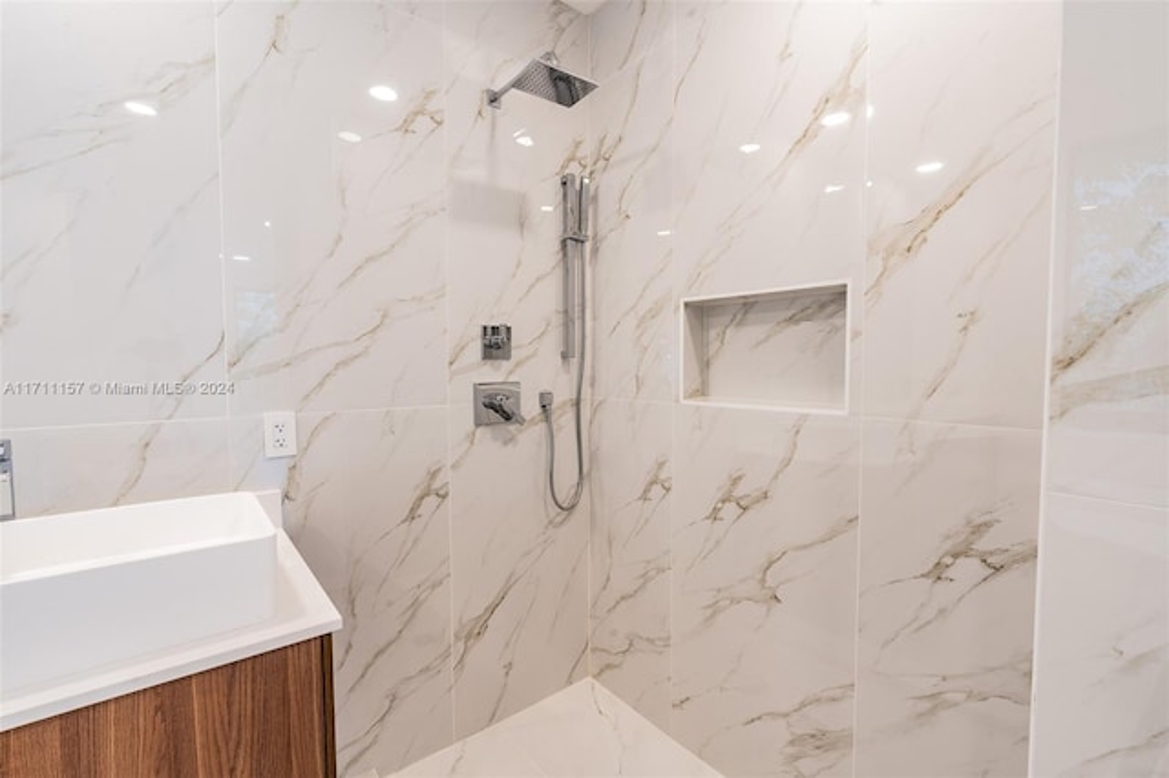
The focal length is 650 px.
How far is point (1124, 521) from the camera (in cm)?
98.1
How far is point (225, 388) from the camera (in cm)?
171.5
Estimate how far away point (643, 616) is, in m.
2.262
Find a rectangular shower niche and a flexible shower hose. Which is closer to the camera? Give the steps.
Rectangular shower niche: pixel (768, 349), depth ~ 196.8 cm
Flexible shower hose: pixel (578, 399), depth ~ 235.1 cm
Depths: 196.8 < 235.1
Closer: rectangular shower niche
